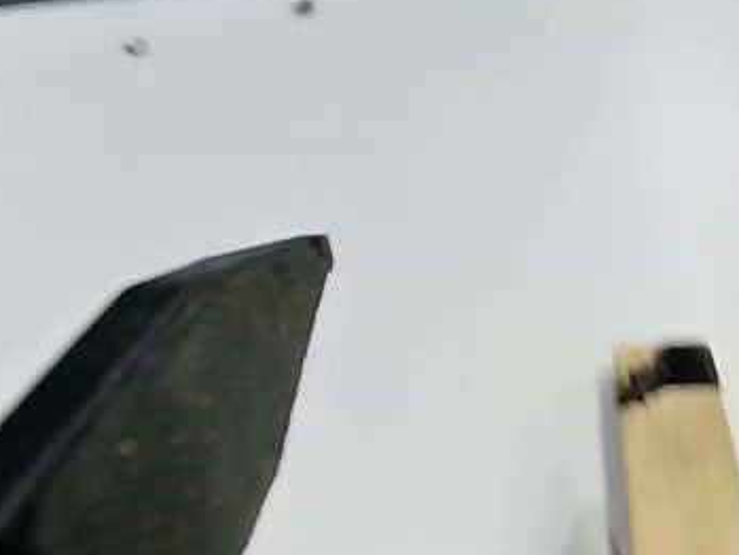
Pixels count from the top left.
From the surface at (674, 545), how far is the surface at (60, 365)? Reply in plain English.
11.1 centimetres or so.
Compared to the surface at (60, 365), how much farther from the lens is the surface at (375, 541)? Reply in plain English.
It's 9.9 centimetres deeper.
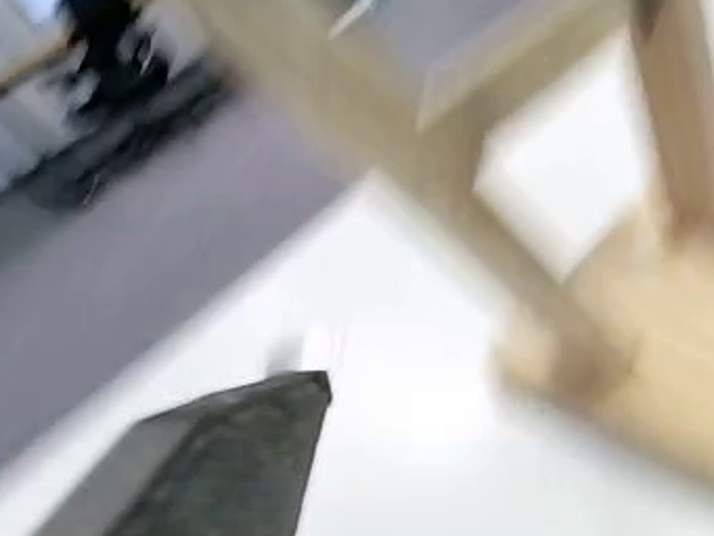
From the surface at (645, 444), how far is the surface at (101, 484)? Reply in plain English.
18.6 centimetres or so.
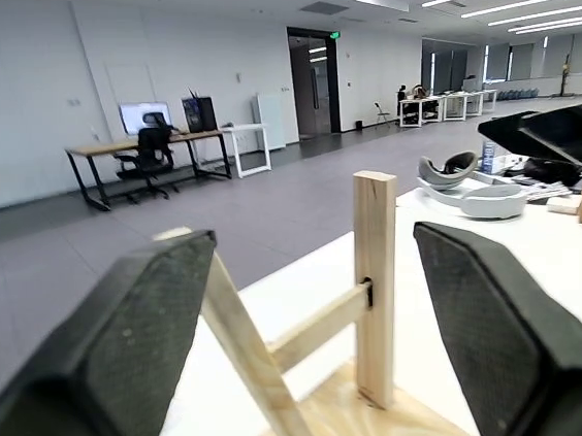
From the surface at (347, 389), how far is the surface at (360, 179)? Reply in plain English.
19.0 centimetres or so.
